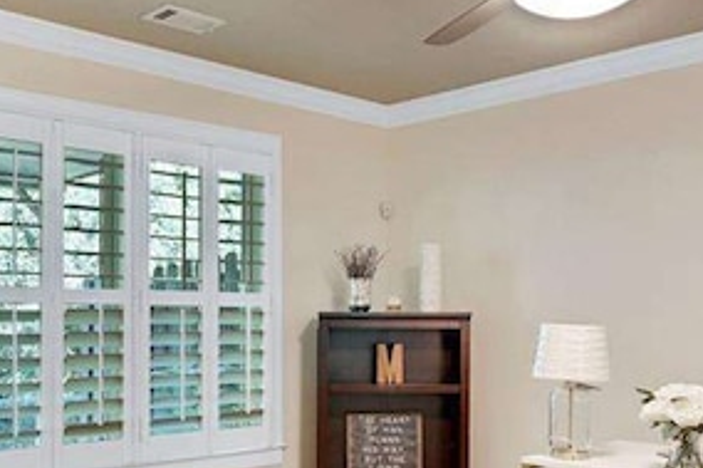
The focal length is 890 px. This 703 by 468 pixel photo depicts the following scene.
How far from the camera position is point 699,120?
13.9ft

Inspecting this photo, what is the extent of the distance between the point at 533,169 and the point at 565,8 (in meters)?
2.27

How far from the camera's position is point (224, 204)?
463cm

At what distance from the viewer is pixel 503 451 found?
15.7 feet

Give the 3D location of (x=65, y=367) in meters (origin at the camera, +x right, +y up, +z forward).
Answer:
(-1.27, -0.59, 3.84)

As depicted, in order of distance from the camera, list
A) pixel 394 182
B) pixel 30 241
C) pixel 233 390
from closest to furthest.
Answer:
pixel 30 241 < pixel 233 390 < pixel 394 182

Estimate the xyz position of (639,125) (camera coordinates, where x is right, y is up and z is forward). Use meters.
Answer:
(1.36, 0.50, 4.42)

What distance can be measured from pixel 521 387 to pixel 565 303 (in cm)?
52

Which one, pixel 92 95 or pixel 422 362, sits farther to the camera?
pixel 422 362

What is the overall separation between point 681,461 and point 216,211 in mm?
2637

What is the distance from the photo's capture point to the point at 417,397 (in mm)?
4949

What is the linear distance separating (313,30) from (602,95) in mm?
1511

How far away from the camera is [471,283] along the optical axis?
5017 mm

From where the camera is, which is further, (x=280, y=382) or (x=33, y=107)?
(x=280, y=382)

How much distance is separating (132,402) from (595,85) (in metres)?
2.74

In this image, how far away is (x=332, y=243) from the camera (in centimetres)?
513

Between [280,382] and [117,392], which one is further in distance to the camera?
[280,382]

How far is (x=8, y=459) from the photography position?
3.62m

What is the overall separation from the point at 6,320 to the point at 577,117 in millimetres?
2920

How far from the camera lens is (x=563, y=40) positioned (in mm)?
4243

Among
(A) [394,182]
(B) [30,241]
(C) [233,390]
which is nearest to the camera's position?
(B) [30,241]

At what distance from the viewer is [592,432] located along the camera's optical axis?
4389 mm

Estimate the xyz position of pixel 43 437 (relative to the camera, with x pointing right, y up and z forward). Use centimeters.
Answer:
(-134, -88, 374)
